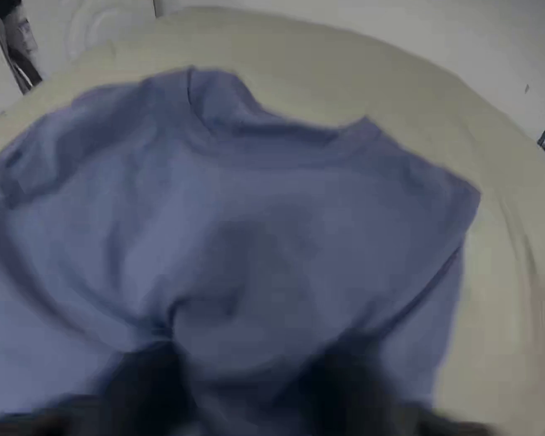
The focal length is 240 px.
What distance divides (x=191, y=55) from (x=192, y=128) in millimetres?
209

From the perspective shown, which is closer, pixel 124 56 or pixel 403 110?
pixel 403 110

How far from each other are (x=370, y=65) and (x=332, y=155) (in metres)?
0.302

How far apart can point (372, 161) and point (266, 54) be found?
0.784 feet

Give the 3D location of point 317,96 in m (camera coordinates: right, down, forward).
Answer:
(0.051, -0.134, 0.238)

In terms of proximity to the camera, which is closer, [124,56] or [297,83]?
[297,83]

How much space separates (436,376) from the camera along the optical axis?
14.0 centimetres

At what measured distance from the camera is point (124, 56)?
1.066 ft

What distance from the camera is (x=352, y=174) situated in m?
0.204

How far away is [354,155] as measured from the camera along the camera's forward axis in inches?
8.30

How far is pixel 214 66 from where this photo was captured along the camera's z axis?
0.878 feet

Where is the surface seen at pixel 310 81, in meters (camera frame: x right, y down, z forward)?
(0.049, -0.166, 0.260)

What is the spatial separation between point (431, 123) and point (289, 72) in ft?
0.641

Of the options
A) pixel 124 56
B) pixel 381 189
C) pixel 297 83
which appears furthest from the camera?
pixel 124 56

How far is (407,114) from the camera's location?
256mm

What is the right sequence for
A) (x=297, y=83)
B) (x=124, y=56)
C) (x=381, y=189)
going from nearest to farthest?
(x=381, y=189) < (x=297, y=83) < (x=124, y=56)

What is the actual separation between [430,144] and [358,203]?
0.427 feet

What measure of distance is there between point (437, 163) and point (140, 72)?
391 mm

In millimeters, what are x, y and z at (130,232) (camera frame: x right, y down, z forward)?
(-106, 9, 156)

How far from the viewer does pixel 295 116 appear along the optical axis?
0.679ft

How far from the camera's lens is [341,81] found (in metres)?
0.278

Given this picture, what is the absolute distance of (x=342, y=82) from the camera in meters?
0.274
